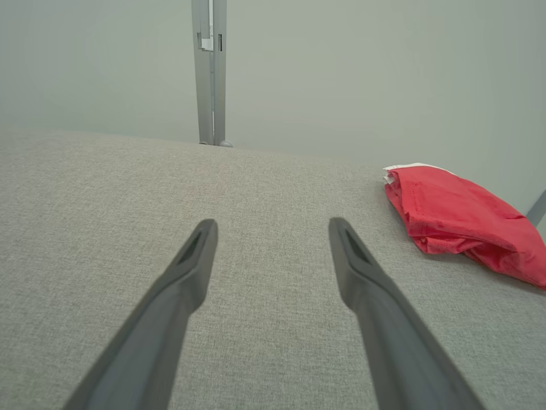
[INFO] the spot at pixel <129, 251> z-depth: 24.0 cm
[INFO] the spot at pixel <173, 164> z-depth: 36.9 cm
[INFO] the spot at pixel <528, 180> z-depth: 78.2 cm
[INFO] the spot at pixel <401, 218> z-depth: 31.4 cm
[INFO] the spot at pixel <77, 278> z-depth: 21.2 cm
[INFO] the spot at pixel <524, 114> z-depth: 67.7 cm
